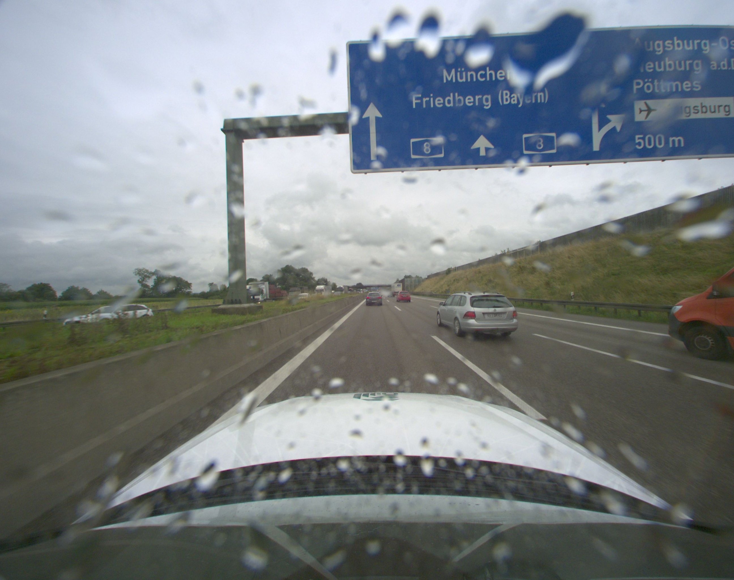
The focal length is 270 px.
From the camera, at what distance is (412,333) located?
9.65 meters

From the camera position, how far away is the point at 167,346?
10.9 feet

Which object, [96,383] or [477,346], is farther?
[477,346]

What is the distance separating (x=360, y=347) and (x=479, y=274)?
53.8 m

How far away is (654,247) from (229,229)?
29.4 m

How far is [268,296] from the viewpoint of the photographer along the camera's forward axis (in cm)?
4208

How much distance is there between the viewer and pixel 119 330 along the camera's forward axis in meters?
4.74

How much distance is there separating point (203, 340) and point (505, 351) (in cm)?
639

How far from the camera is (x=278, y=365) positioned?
5.79 meters

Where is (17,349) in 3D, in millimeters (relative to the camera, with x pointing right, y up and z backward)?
(-4368, -740, -3385)

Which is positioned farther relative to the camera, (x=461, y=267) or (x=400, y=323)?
(x=461, y=267)

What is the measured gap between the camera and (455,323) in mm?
9335

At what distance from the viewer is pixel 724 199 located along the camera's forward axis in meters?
19.7

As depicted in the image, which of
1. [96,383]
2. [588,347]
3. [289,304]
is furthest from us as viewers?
[289,304]

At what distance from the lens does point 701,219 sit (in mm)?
21158

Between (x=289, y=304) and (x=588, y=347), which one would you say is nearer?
(x=588, y=347)

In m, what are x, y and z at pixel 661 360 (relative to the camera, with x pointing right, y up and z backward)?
(5.90, -1.46, -5.59)

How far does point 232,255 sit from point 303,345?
4.01m

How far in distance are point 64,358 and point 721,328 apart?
10.4m

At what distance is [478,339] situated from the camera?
26.0 feet

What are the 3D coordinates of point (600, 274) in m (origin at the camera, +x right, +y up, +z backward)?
(18.80, 1.09, -22.60)

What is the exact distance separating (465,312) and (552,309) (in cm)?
1477

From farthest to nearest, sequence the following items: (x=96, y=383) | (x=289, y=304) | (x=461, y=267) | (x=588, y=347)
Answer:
(x=461, y=267) > (x=289, y=304) > (x=588, y=347) > (x=96, y=383)
